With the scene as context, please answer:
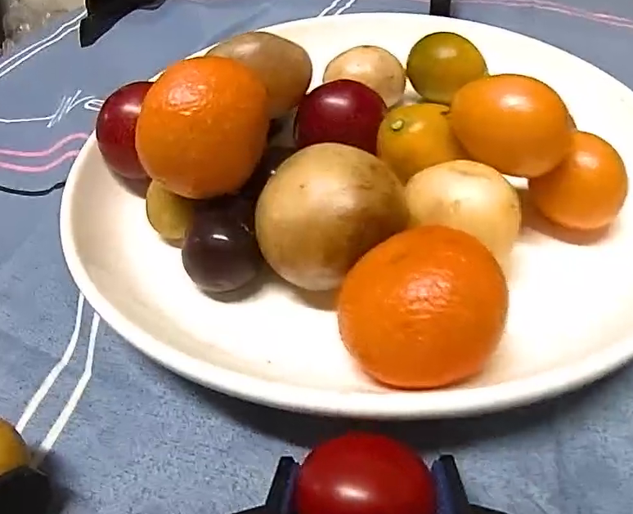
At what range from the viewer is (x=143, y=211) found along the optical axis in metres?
0.20

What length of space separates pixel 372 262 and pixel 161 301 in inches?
2.93

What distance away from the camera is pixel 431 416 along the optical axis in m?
0.10

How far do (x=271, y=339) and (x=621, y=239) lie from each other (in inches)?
5.23

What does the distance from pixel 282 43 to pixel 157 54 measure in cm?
21.1

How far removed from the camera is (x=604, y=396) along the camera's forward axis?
0.13m

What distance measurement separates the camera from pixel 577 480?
111 millimetres

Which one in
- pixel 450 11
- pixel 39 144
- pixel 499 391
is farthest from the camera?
pixel 450 11

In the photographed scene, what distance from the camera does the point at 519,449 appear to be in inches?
4.71

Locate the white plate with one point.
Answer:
[621, 310]

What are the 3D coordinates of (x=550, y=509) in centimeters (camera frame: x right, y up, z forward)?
(6.0, -6.3, 10.6)

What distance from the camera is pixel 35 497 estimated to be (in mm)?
107

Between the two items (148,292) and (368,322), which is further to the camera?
(148,292)

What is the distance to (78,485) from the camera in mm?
126

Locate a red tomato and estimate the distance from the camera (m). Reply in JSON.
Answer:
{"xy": [364, 498], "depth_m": 0.094}

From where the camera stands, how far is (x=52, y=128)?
289mm

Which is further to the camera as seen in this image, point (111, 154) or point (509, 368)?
point (111, 154)

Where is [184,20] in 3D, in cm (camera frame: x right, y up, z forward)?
(-11.9, 21.3, 40.2)

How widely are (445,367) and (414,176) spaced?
0.07 m
